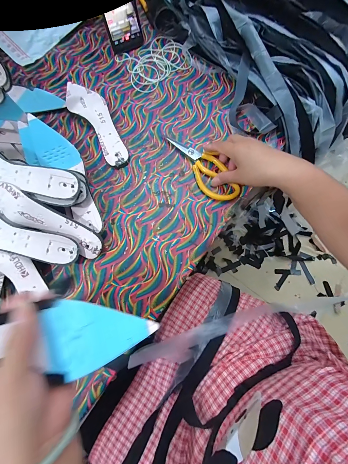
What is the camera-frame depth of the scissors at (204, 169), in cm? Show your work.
Edge pixels: (170, 138), (215, 200)
Physical span across the line of sight ≈ 14.8 cm
Span in the image = √((215 - 170)² + (200 - 138)²) = 77 px
Focal length ≈ 210 px
Distance from the camera = focal length × physical span / span in the image = 210 × 14.8 / 77 = 40.4 cm
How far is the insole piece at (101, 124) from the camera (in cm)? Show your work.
Edge pixels: (68, 81), (128, 162)
Physical span across the line of sight ≈ 20.4 cm
Span in the image = √((128 - 68)² + (162 - 81)²) = 101 px
Distance from the camera = focal length × physical span / span in the image = 210 × 20.4 / 101 = 42.4 cm
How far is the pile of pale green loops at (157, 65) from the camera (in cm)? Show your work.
Edge pixels: (129, 77), (182, 45)
Physical span across the line of sight ≈ 14.2 cm
Span in the image = √((182 - 129)² + (77 - 45)²) = 62 px
Distance from the camera = focal length × physical span / span in the image = 210 × 14.2 / 62 = 48.1 cm
